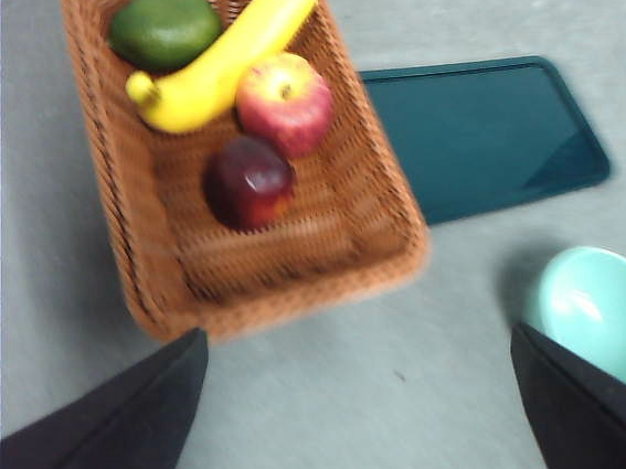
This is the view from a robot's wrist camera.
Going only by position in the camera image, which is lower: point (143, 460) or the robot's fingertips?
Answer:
point (143, 460)
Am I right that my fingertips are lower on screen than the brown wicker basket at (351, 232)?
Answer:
yes
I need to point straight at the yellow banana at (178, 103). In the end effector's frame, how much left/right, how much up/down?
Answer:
left: 12.3 centimeters / up: 2.6 centimeters
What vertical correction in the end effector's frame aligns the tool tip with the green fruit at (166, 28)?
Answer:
up: 7.3 centimeters
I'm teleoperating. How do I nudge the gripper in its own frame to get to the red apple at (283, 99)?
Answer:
left: 5.6 centimeters / up: 2.6 centimeters / forward: 25.5 centimeters
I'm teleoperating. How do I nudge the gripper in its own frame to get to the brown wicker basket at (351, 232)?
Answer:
left: 0.9 centimeters / down: 7.7 centimeters / forward: 26.1 centimeters
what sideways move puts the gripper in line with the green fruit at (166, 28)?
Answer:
left: 14.3 centimeters
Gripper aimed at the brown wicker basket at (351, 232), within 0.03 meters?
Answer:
no
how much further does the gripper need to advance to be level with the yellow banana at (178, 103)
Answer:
23.7 centimeters
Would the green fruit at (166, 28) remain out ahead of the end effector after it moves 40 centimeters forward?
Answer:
no
